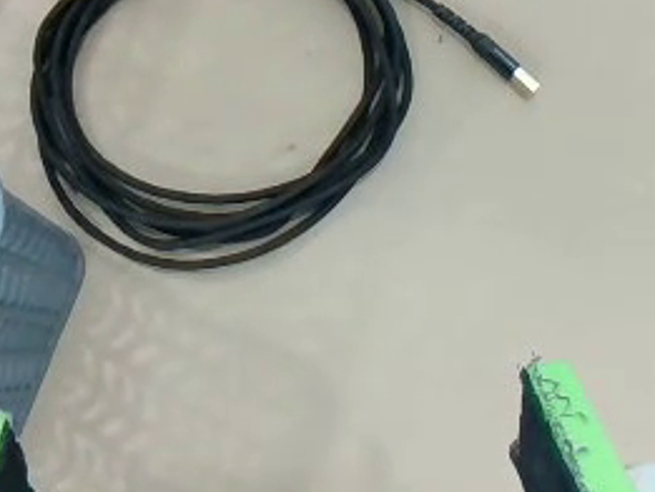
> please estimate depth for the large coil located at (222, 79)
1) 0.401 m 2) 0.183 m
1
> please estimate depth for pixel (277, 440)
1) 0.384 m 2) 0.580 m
1
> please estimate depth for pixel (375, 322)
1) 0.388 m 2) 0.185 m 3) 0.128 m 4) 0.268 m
1
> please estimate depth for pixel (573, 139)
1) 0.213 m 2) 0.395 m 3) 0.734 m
2
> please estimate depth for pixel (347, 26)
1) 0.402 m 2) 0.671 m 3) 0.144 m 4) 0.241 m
1
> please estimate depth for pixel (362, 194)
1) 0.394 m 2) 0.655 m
1
